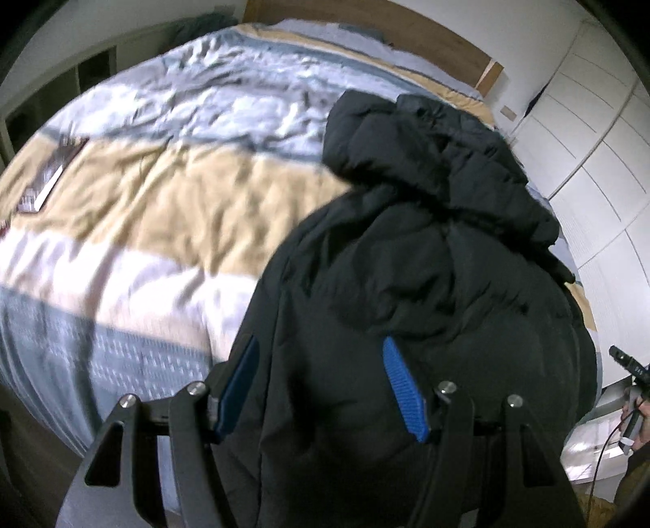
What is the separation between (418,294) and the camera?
19.6 cm

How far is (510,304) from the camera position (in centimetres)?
20.7

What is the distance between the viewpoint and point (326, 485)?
116 millimetres

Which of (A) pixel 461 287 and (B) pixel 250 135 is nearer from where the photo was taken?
(A) pixel 461 287

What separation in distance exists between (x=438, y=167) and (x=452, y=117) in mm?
221

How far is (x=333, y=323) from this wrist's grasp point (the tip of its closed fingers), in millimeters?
48

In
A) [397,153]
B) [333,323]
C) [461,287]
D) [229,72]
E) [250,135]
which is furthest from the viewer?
[229,72]

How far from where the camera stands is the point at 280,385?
153 millimetres

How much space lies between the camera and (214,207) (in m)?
0.251

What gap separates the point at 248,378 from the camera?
95mm

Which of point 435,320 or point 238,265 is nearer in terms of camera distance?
point 435,320

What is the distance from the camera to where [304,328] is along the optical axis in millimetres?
176

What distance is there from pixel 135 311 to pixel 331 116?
375 millimetres

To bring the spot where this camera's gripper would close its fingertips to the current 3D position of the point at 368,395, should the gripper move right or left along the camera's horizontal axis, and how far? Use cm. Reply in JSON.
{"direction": "right", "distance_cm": 3.0}

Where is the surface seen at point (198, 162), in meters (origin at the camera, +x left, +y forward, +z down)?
(0.163, 0.275, -0.148)

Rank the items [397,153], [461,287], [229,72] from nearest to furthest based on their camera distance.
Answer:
[461,287] < [397,153] < [229,72]

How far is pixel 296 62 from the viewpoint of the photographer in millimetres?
630

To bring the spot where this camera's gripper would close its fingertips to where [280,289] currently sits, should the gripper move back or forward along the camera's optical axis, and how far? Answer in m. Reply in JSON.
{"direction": "forward", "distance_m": 0.054}

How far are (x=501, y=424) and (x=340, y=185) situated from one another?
31.9cm

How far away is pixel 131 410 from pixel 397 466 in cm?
15.6

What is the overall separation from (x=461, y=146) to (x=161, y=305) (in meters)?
0.437

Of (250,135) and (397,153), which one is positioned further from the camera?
(250,135)

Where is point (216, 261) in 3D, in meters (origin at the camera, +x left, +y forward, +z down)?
(0.104, 0.229, -0.014)

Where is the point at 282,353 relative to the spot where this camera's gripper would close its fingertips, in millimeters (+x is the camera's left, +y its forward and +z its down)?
(28, 31, 17)

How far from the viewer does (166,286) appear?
0.660 ft

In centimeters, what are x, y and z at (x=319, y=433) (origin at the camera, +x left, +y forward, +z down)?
(0.3, 14.2, 10.3)

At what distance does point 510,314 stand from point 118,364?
1.194 feet
